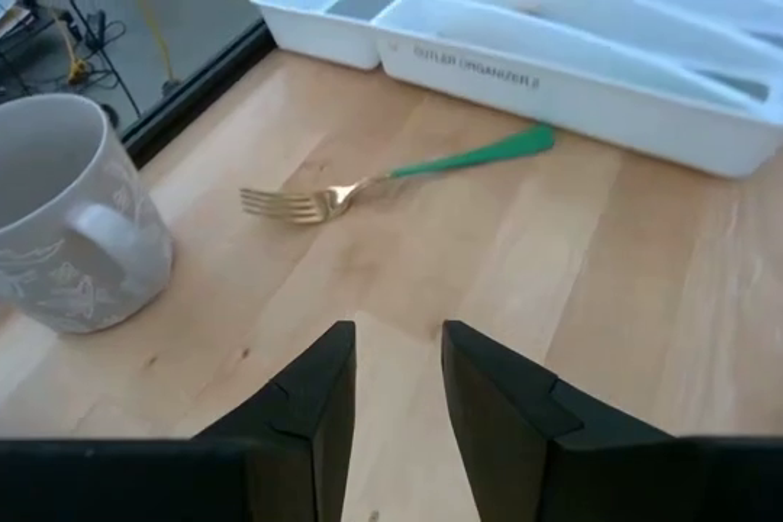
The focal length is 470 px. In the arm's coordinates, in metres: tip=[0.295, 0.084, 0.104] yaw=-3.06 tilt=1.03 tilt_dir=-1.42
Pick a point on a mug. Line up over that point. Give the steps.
Mug: at (29, 218)
Spot straight below the gripper: (415, 479)
Gap right in the image ≈ -0.148 m
Gap up in the image ≈ 0.080 m
Image right, in the arm's axes = (cos(yaw), sin(yaw)) = (cos(-3.06), sin(-3.06)) = (-0.997, -0.082)
Image up, in the arm's axes = (-sin(yaw), cos(yaw)) = (0.082, -0.997)
Move = gap right * image right + gap up * image up = -0.148 * (-0.997, -0.082) + 0.080 * (0.082, -0.997) = (0.154, -0.068) m
New position = tip + move = (0.295, 0.084) + (0.154, -0.068) = (0.449, 0.016) m
Distance to move = sqrt(0.154^2 + (-0.068)^2) = 0.168 m
Already lined up (within 0.02 m)? 0.168 >= 0.02, so no
